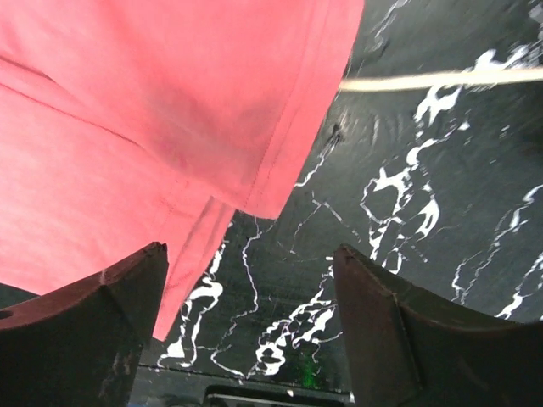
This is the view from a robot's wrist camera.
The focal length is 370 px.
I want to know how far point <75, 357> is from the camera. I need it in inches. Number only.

3.0

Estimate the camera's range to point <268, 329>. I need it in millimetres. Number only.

279

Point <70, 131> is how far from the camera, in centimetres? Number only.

17.8

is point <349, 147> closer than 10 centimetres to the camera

no

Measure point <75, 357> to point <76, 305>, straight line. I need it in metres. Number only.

0.011

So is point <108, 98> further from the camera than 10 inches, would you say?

no

